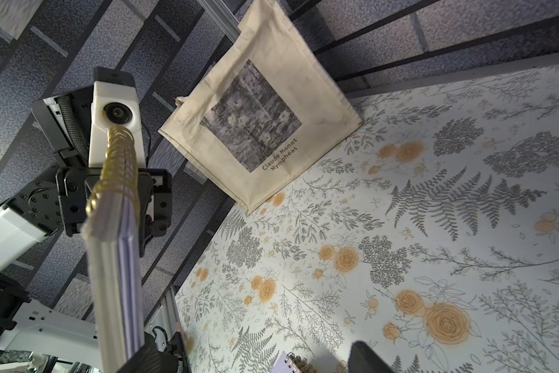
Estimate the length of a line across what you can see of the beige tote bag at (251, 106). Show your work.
Actual size ≈ 34.6 cm
Opposite edges: (187, 158), (314, 57)
Apparent size = √((314 − 187)² + (158 − 57)²) = 162 px
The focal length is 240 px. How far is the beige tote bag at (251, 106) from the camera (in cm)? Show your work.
Distance = focal length × actual size ÷ apparent size = 240 × 34.6 ÷ 162 = 51.3 cm
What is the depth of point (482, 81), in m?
0.360
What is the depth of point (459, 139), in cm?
34.5
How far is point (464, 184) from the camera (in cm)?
31.2
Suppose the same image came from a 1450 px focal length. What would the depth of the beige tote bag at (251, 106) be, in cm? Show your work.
Distance = focal length × actual size ÷ apparent size = 1450 × 34.6 ÷ 162 = 309.7 cm
